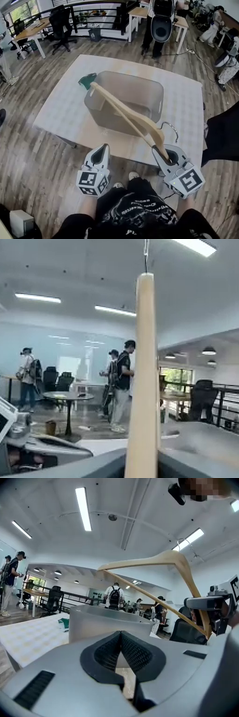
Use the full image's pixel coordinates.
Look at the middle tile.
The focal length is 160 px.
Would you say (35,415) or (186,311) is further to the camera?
(186,311)

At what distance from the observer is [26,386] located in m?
4.084

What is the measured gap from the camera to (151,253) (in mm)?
3558

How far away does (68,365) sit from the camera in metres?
5.977

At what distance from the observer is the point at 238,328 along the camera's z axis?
2850 millimetres

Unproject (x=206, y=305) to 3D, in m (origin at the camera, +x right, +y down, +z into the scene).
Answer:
(2.212, -1.416, 3.796)

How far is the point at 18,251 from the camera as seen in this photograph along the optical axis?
12.585 feet

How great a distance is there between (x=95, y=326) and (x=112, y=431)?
4102 mm

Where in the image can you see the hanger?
(142,412)

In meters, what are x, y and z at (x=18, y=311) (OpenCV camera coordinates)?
(-3.774, -1.723, 5.613)

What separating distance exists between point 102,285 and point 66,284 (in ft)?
4.024

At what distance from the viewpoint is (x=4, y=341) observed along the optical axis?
5.376 m

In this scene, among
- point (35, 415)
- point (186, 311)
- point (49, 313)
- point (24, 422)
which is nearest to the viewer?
point (24, 422)

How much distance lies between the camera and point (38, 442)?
0.198m

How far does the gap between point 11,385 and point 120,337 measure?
4.179 m

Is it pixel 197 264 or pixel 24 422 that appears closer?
pixel 24 422

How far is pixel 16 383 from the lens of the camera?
16.174 feet

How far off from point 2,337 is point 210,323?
262.30 inches
